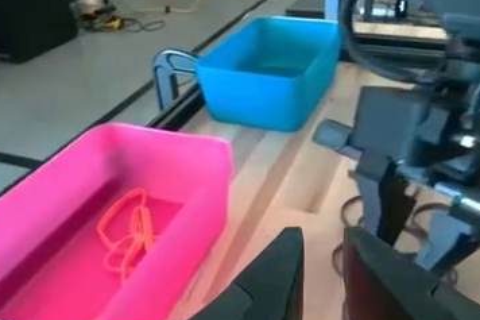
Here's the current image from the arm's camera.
1. Suppose someone pokes the pink basket seen at column 12, row 278 so it slides left in the picture; does it go toward the centre or away from the centre of the frame?
Away from the centre
2. To grab the pink basket seen at column 12, row 278, should the gripper move toward the left or right side of the image?
Left
